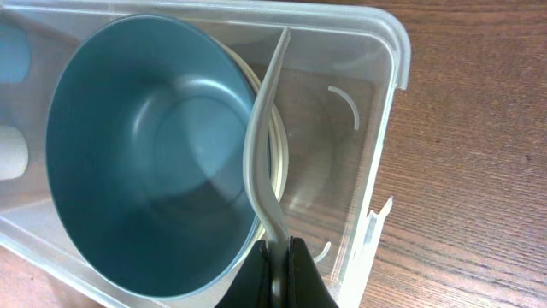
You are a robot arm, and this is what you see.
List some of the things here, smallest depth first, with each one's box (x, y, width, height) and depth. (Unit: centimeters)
- clear plastic bin: [0, 0, 410, 307], 20.8 cm
- blue bowl: [46, 15, 212, 284], 23.3 cm

